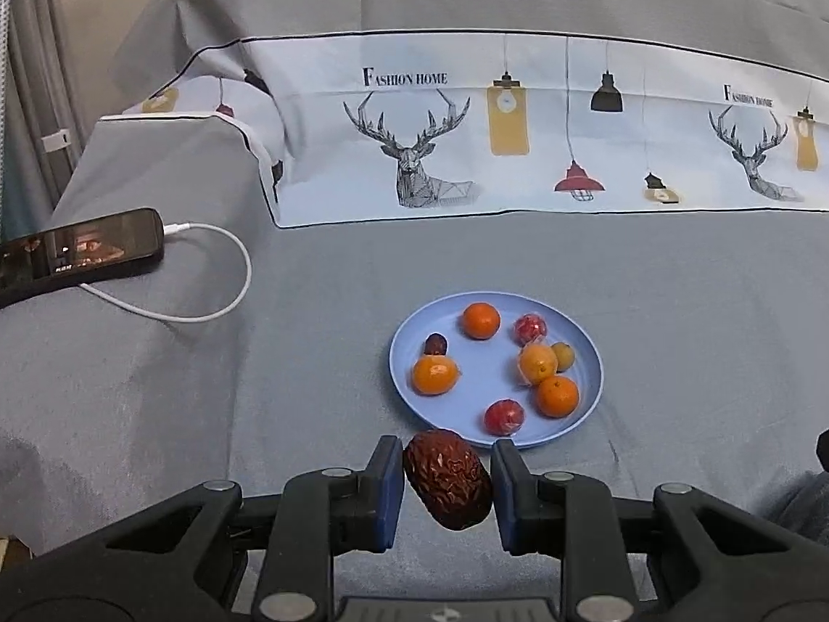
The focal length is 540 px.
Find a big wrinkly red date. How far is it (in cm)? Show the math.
Pixel: (450, 478)
Edge pixels: (419, 497), (479, 458)
Apparent size = sqrt((479 - 419)^2 + (497 - 458)^2) = 72 px
Physical size ≈ 1.9 cm
Depth = focal length * physical size / apparent size = 540 * 1.9 / 72 = 14.2 cm
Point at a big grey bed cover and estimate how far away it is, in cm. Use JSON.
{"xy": [336, 300], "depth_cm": 58.8}
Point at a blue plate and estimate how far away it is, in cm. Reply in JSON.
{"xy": [408, 387], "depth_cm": 48.4}
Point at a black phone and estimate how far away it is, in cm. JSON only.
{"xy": [71, 257], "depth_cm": 33.9}
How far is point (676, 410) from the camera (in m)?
0.485
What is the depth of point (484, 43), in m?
0.743
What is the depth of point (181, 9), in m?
0.655
